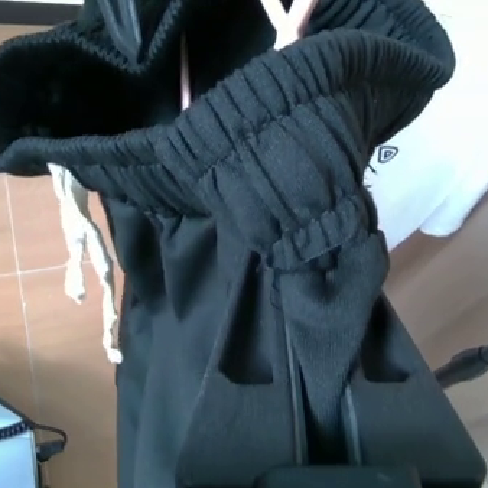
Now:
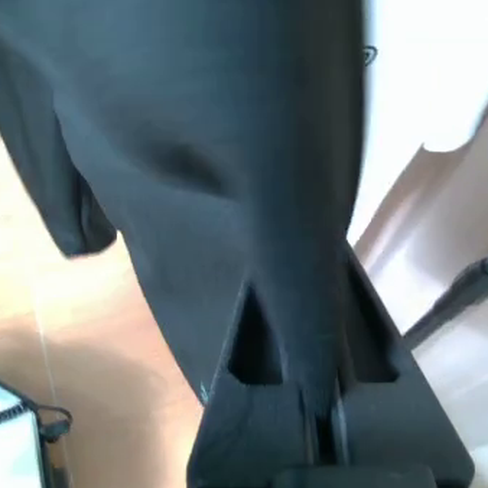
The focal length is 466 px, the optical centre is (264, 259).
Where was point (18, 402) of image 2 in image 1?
[19, 420]
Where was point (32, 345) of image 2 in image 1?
[19, 360]
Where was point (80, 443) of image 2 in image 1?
[66, 462]
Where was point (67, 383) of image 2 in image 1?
[51, 400]
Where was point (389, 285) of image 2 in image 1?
hidden
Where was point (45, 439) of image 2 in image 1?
[39, 458]
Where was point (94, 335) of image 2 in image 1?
[81, 355]
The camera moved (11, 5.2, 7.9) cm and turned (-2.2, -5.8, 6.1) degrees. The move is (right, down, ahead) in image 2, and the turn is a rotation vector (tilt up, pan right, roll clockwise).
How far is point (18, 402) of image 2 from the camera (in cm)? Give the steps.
In image 1: (19, 420)
Lens distortion: small
Without the rotation = (19, 420) rotated by (2.2, 5.8, -6.1) degrees = (95, 415)
Shift in x = 95 - 18 = 77 px
Pixels from centre = 95 - 264 = -169 px
Depth = (focal length × move right - pixels from centre × move ahead) / shift = (466 × 11 - (-169) × 7.9) / 77 = (5126 - (-1335.1)) / 77 = 6461.1 / 77 = 83.9 cm
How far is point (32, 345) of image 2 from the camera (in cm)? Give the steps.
In image 1: (19, 360)
Lens distortion: small
Without the rotation = (19, 360) rotated by (2.2, 5.8, -6.1) degrees = (88, 359)
Shift in x = 88 - 32 = 56 px
Pixels from centre = 88 - 264 = -176 px
Depth = (focal length × move right - pixels from centre × move ahead) / shift = (466 × 11 - (-176) × 7.9) / 56 = (5126 - (-1390.4)) / 56 = 6516.4 / 56 = 116.4 cm
